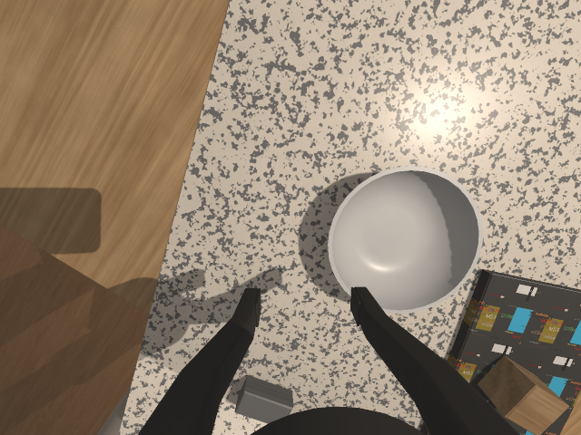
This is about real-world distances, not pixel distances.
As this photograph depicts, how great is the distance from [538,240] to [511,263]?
28mm

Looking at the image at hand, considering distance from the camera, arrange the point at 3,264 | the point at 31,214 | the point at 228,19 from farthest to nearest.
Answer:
the point at 3,264
the point at 31,214
the point at 228,19

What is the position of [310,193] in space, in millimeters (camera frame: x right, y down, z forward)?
(16, -19, 228)

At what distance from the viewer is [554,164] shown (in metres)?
0.223

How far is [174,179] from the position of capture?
22.8 centimetres

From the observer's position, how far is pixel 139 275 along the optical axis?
245 millimetres

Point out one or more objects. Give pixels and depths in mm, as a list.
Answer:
- book [523,336]: 242 mm
- block [263,401]: 246 mm
- bowl [406,238]: 232 mm

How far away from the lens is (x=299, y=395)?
269 millimetres

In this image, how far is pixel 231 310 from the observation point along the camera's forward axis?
0.250 m

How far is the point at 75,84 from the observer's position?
21.3 centimetres

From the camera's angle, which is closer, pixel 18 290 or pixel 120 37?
pixel 120 37

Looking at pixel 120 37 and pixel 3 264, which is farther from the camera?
pixel 3 264

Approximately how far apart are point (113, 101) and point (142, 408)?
0.277 m

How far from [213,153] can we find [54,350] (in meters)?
1.439

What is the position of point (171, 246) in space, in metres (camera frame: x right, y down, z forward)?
(-0.100, 0.025, 0.238)

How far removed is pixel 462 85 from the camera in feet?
0.691

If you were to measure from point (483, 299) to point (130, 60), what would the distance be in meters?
0.334

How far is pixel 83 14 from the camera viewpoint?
0.203 metres
